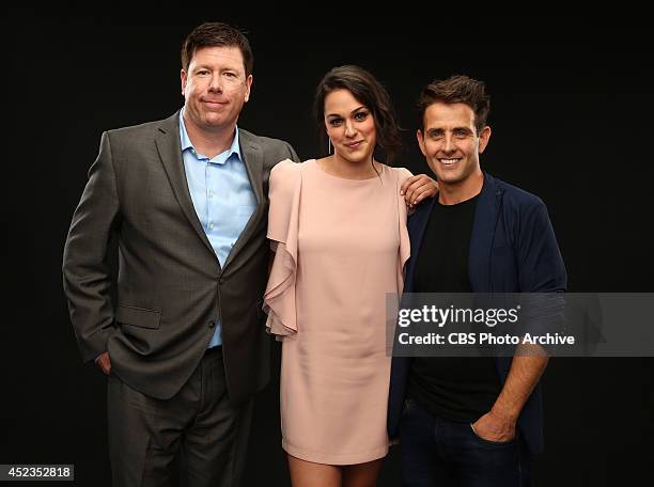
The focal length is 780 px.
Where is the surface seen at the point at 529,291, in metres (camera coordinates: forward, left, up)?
(2.41, -0.63, -0.15)

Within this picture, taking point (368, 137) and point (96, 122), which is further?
point (96, 122)

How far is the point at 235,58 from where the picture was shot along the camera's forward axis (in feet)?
9.07

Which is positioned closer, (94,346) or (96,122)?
(94,346)

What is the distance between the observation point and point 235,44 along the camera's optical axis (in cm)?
278

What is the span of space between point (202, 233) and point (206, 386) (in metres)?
0.56

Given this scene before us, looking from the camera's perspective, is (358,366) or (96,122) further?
(96,122)

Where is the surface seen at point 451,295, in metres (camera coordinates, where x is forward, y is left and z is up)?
(2.48, -0.40, -0.17)

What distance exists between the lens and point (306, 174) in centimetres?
271

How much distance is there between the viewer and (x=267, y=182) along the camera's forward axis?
2891 millimetres

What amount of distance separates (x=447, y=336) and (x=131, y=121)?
2.12 metres

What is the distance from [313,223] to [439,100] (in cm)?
58

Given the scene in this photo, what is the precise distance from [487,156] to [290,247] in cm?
173

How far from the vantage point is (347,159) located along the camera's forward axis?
2.62 m

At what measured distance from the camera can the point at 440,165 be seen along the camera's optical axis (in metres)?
2.48

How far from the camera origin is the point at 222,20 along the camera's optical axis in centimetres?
390

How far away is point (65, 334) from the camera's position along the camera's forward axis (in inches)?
154

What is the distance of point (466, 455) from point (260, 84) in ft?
7.33

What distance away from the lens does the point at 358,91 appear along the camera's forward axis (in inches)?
100

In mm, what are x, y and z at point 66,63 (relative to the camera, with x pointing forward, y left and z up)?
(3824, 1279, 885)

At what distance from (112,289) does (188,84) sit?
5.04 ft
